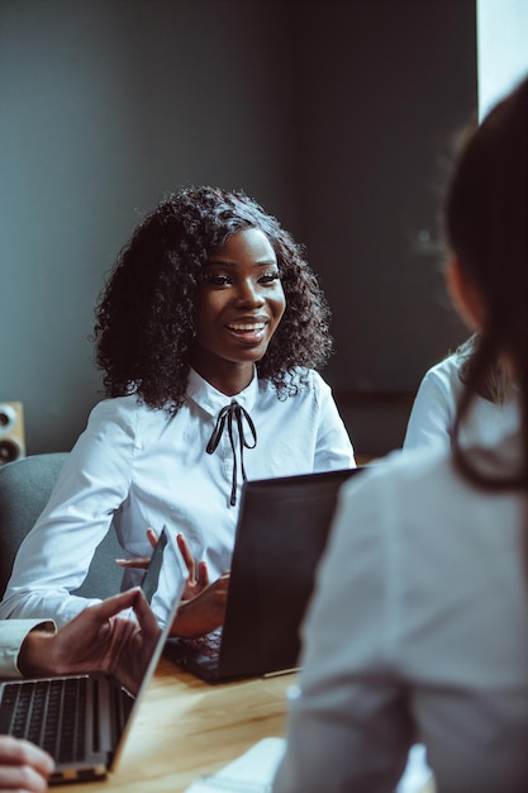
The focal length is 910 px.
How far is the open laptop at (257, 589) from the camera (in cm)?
104.9
